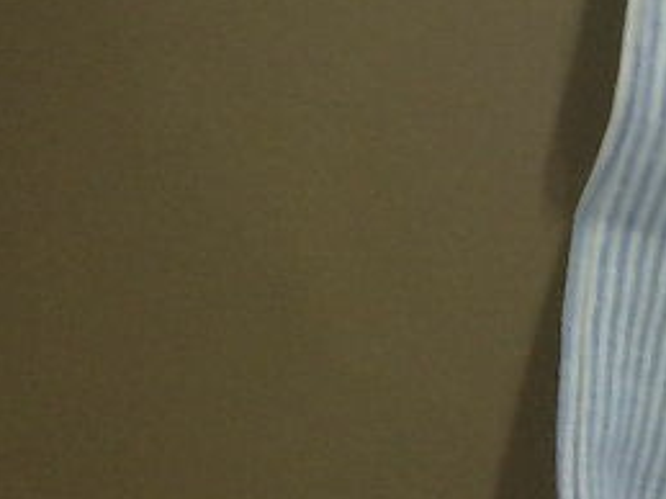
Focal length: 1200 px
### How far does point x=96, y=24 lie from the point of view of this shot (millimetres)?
164 mm.

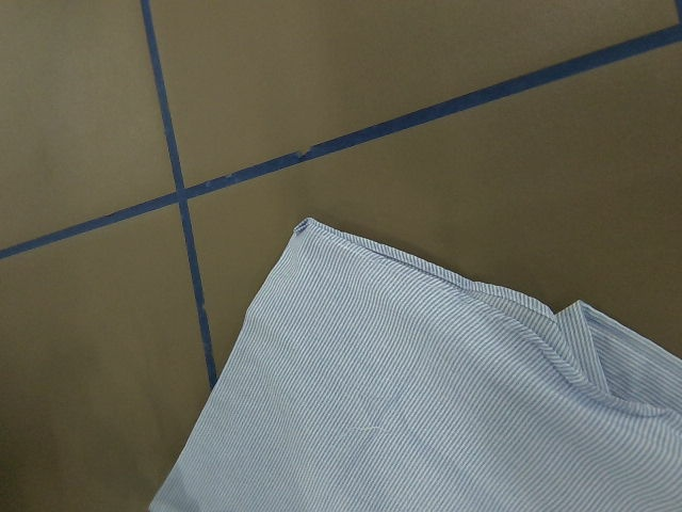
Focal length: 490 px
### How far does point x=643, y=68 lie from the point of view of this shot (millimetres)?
292 mm.

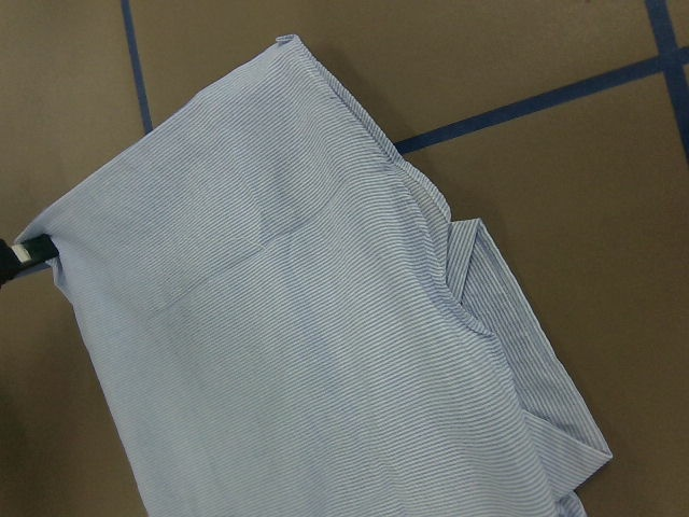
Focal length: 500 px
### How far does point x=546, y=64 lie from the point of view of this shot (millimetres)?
316 mm.

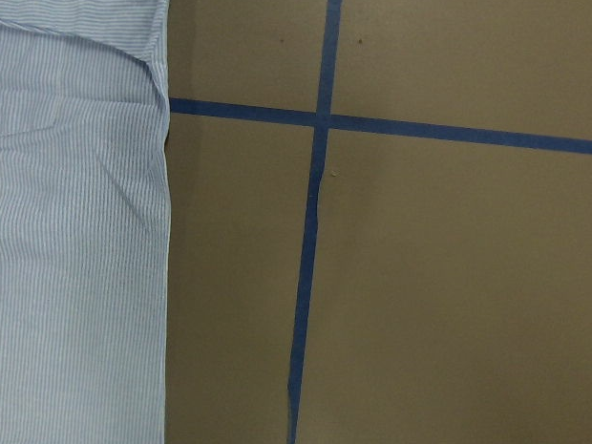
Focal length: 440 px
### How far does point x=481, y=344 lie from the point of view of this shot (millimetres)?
322 mm.

